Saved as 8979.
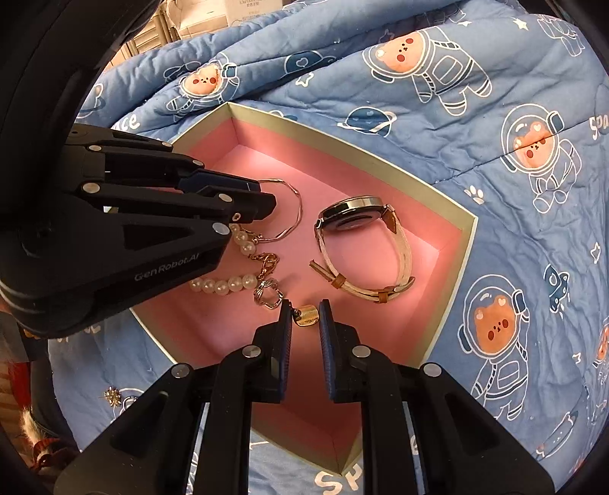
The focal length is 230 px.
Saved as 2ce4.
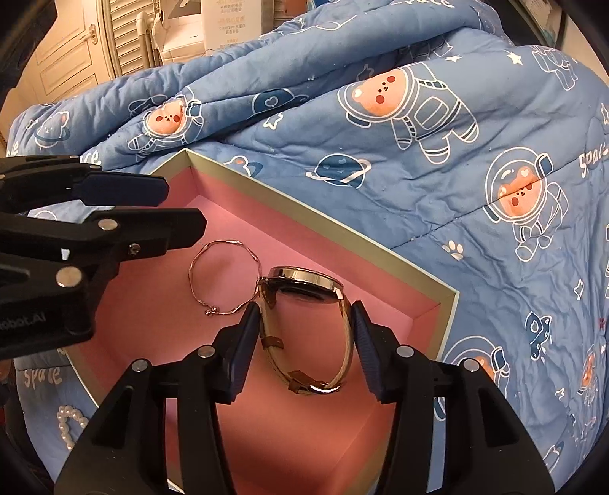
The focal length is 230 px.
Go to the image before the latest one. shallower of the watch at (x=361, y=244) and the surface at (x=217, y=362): surface at (x=217, y=362)
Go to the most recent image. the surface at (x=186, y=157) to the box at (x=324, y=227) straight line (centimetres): 11
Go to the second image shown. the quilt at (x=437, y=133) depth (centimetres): 15
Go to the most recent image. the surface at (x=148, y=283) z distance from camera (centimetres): 14
